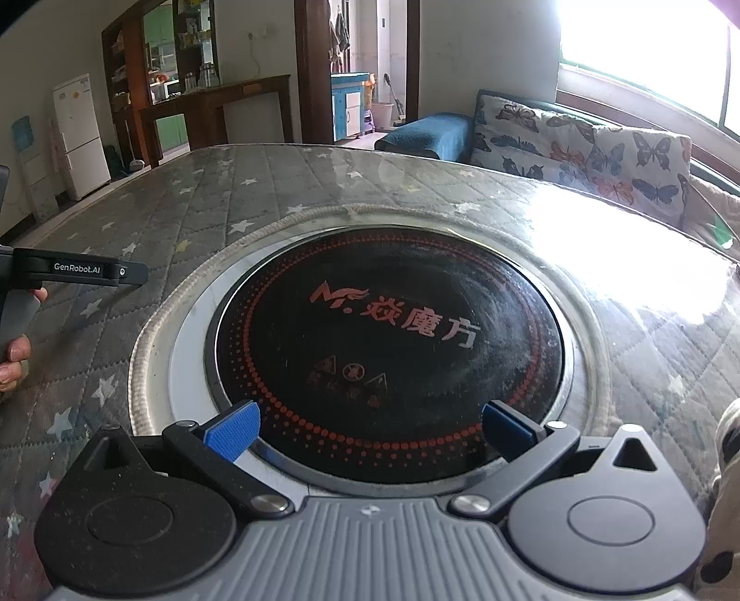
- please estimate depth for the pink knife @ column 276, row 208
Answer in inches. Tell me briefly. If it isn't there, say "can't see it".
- can't see it
- Give me the depth of the point at column 103, row 165. Answer in inches. Tell me briefly.
- Close to 109.0 inches.
- I want the depth gap: how far behind the point at column 299, row 75 is the point at column 367, row 92 in inches? Tell me briefly.
- 46.3 inches behind.
- Which one is closer up, the round black induction cooktop @ column 389, row 342 or the point at column 347, row 77? Tell me briefly. If it isn't there, say "can't see it".
- Looks like the round black induction cooktop @ column 389, row 342.
